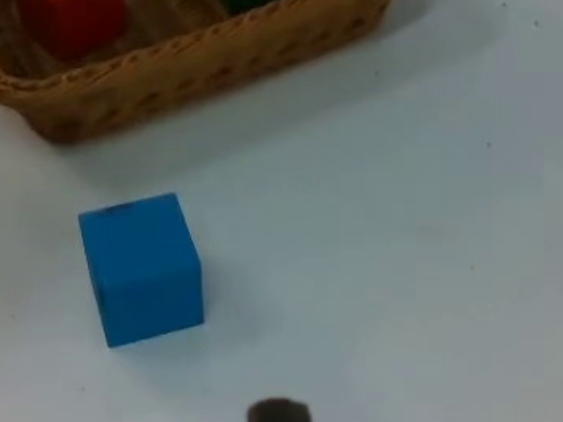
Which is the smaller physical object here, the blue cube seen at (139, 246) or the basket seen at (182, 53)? The blue cube
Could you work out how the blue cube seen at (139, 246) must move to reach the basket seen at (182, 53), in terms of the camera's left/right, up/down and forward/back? Right: 1.8 centimeters, up: 10.3 centimeters, forward: 7.8 centimeters
